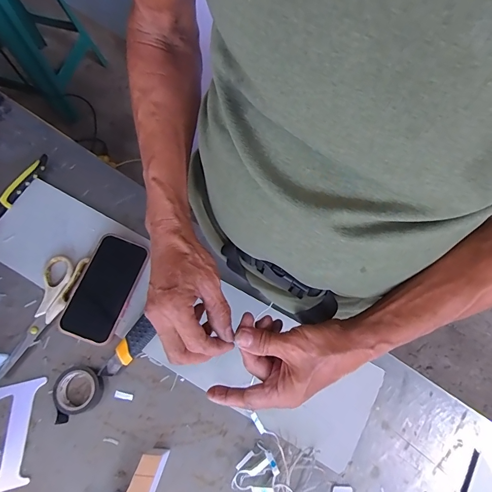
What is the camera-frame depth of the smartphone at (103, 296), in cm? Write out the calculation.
Edges: (128, 241), (79, 338)
Actual span across the view ≈ 15.5 cm
Apparent span = √((128 - 79)² + (338 - 241)²) = 109 px
Focal length ≈ 350 px
Depth = focal length × actual span / apparent span = 350 × 15.5 / 109 = 49.8 cm
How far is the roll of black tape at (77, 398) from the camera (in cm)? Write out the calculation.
Edges: (67, 369), (67, 422)
Actual span across the view ≈ 6.9 cm
Apparent span = 422 - 369 = 53 px
Depth = focal length × actual span / apparent span = 350 × 6.9 / 53 = 45.6 cm
